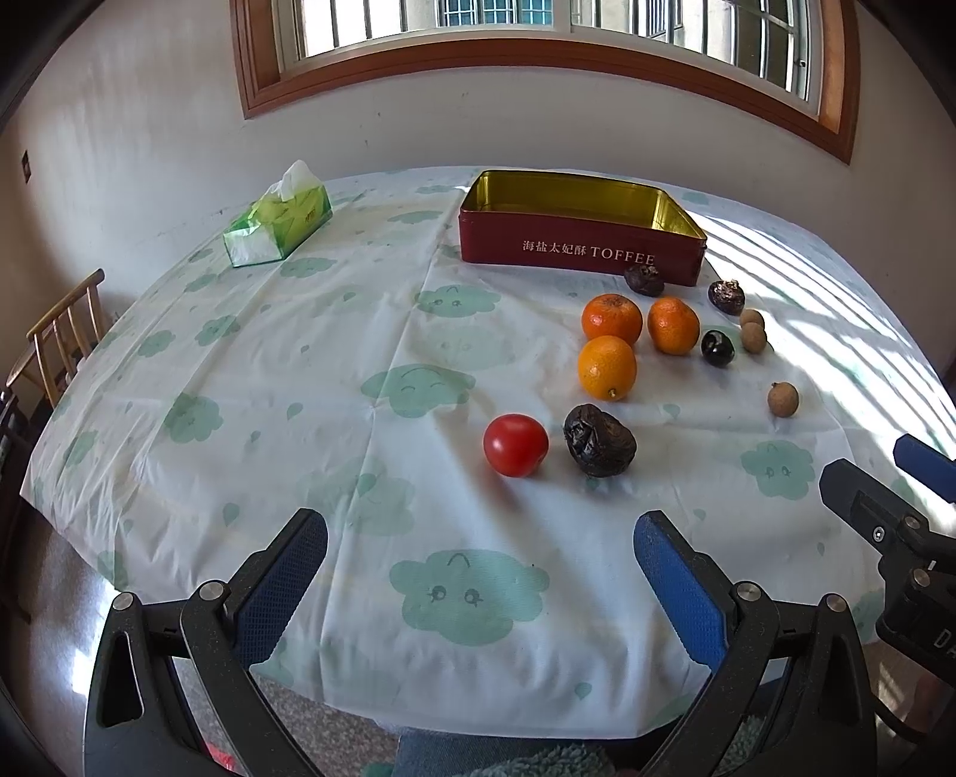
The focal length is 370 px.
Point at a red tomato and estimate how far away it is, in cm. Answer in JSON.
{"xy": [515, 441], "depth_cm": 16.6}
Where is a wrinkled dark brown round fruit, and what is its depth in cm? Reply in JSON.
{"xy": [602, 446], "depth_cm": 15.9}
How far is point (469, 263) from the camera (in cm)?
32.2
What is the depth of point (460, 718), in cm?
10.6
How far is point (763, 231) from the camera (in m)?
0.443
